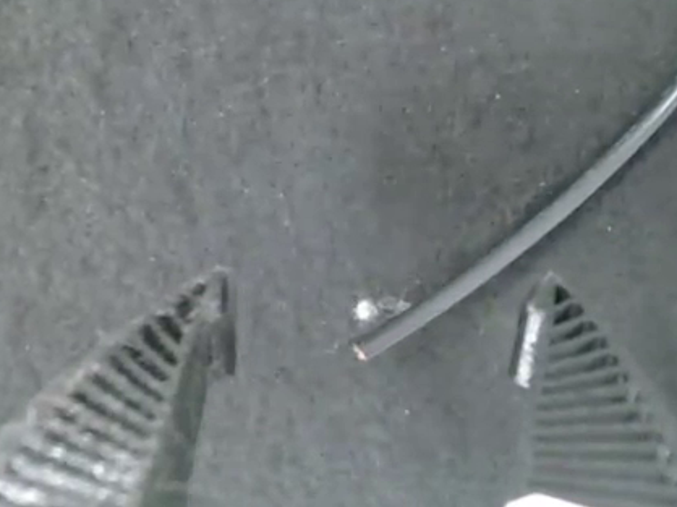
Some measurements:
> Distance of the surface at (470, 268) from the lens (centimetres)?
Roughly 16.2 cm.
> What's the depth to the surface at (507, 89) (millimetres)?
Depth: 159 mm.
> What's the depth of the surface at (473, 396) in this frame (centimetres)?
Looks like 16.5 cm.
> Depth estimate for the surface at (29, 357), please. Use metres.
The camera is 0.171 m from the surface at (29, 357).
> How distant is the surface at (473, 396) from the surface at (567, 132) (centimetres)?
Best guess: 6.0 cm.
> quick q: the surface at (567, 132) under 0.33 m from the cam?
yes
